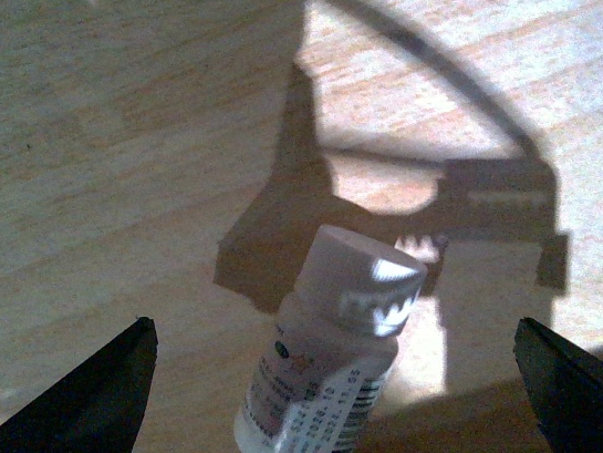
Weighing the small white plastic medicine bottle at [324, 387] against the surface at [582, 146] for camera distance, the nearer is the small white plastic medicine bottle at [324, 387].
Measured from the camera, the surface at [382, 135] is 4.5 in away.
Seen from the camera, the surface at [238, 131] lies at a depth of 4.6 in.
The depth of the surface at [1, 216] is 4.8 in.
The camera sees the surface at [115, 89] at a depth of 4.5 in.
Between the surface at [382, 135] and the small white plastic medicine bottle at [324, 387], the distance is 2.5 in.
